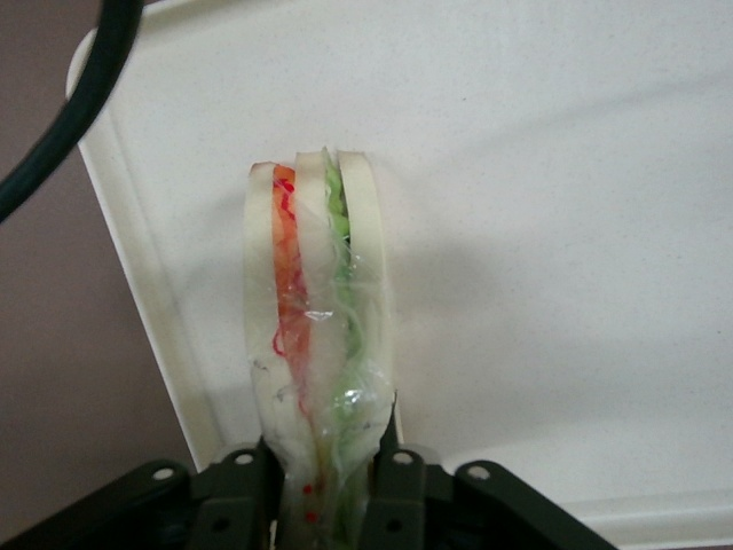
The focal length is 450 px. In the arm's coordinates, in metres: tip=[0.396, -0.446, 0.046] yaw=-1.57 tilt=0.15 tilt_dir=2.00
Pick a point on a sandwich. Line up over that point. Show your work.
Sandwich: at (316, 334)
Spot straight below the gripper: (336, 423)
Offset right in the picture ≈ 0.001 m
Offset up in the picture ≈ 0.044 m
Picture right, in the arm's axes = (cos(yaw), sin(yaw)) = (cos(-1.57), sin(-1.57)) = (0.001, -1.000)
Picture up, in the arm's axes = (-sin(yaw), cos(yaw)) = (1.000, 0.001)
Move = offset right * picture right + offset up * picture up = 0.001 * (0.001, -1.000) + 0.044 * (1.000, 0.001) = (0.044, -0.001) m
New position = tip + move = (0.396, -0.446) + (0.044, -0.001) = (0.440, -0.447) m
Length of the move = sqrt(0.044^2 + (-0.001)^2) = 0.044 m
Already lined up (within 0.02 m)? 0.044 >= 0.02, so no
